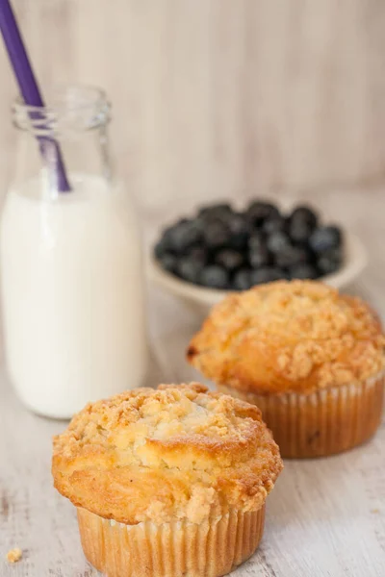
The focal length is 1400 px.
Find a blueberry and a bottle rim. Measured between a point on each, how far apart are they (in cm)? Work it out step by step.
Blueberry: at (267, 275), depth ≈ 66.3 cm
Bottle rim: at (64, 112), depth ≈ 57.6 cm
Difference across the image ≈ 11.1 cm
Depth difference = 66.3 − 57.6 = 8.7 cm
Total distance = √(difference across the image² + depth difference²) = √(11.1² + 8.7²) = 14.1 cm
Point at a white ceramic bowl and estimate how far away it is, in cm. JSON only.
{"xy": [217, 295], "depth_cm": 66.0}
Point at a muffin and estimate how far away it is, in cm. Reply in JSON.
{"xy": [167, 481], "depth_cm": 49.4}
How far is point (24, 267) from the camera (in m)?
0.591
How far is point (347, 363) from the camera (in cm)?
57.1
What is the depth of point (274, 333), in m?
0.576
